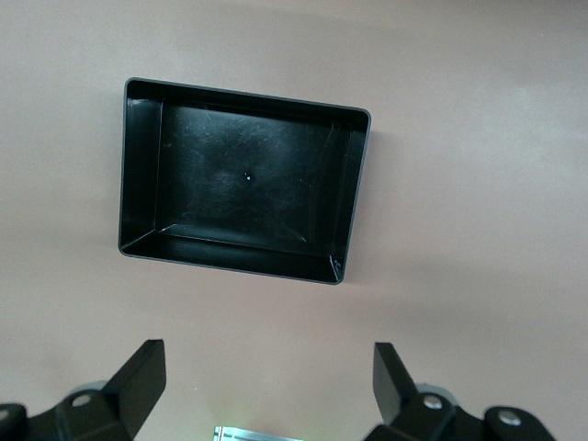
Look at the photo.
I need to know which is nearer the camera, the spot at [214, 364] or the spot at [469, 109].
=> The spot at [469, 109].
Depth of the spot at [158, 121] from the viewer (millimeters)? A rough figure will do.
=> 556 millimeters.
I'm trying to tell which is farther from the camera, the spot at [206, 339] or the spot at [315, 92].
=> The spot at [206, 339].
